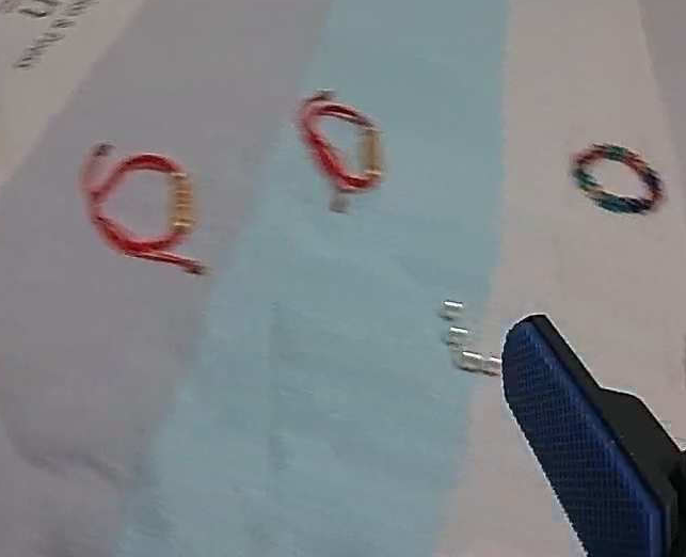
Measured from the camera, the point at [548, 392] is 4.0 in away.
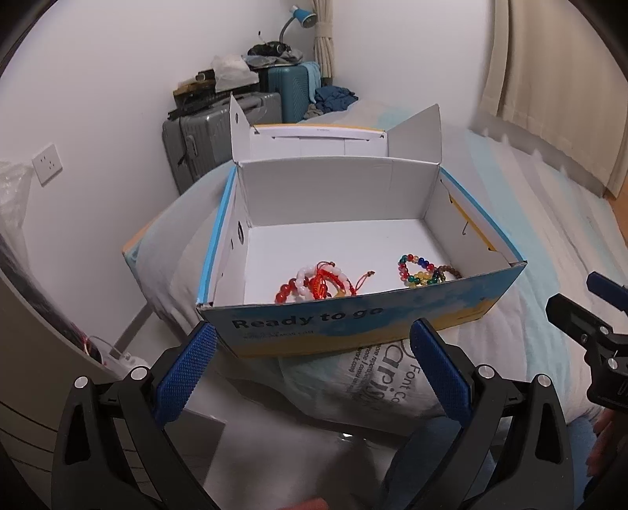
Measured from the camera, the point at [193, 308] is 13.5 in away.
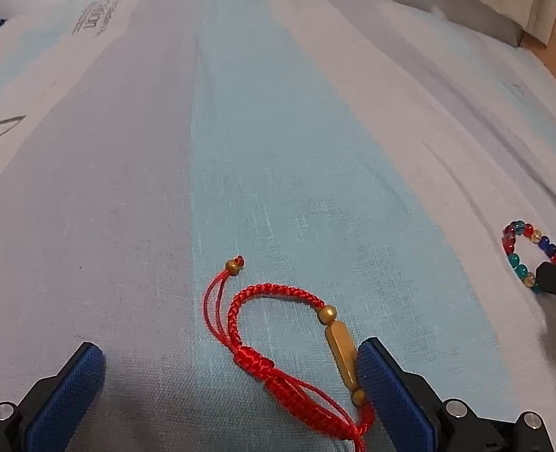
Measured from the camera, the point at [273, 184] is 7.1 in away.
